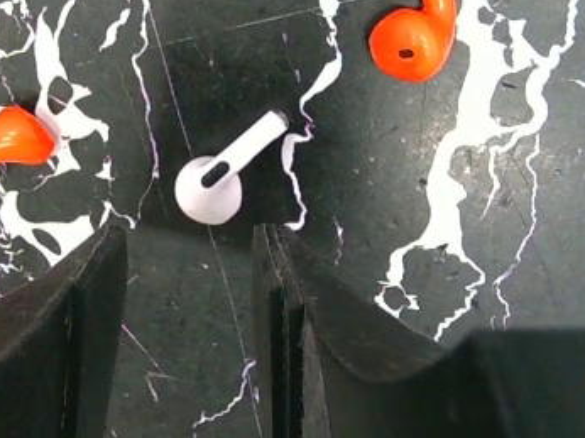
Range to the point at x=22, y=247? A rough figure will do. roughly 7 inches
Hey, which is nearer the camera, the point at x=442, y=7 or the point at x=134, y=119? the point at x=442, y=7
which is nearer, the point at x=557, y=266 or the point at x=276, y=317 the point at x=276, y=317
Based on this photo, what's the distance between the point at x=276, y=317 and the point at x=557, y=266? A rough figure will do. roughly 4 inches
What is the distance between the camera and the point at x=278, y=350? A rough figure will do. roughly 4 inches
